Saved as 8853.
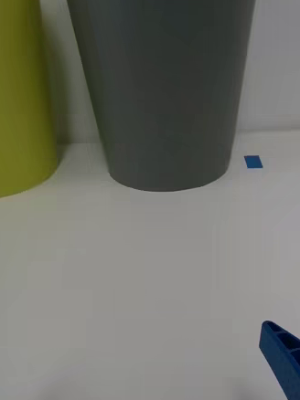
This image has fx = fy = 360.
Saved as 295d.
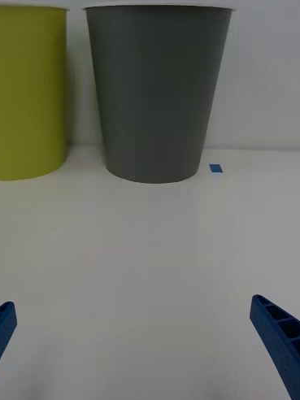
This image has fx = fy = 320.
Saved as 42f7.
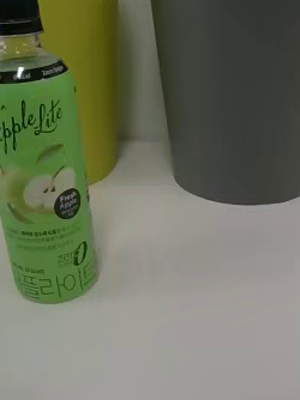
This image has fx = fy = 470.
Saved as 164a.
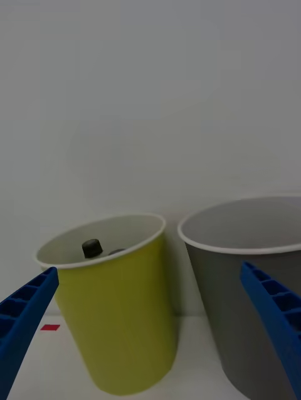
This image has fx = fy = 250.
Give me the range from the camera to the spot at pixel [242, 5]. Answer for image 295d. Approximately 52.6 centimetres.
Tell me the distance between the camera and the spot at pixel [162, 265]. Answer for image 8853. Approximately 30.3 centimetres.
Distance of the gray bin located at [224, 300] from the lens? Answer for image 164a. Approximately 27.8 centimetres.
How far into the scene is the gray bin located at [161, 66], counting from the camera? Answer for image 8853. Approximately 33.8 centimetres.
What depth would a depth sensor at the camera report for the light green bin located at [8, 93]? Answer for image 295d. Approximately 41.5 centimetres.
